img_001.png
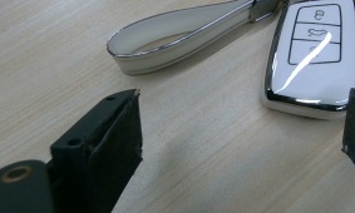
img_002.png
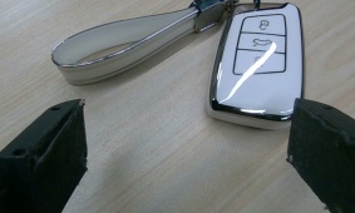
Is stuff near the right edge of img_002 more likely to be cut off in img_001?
Yes
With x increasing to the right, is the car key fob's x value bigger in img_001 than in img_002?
Yes
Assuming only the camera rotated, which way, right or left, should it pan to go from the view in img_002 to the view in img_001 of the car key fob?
Left
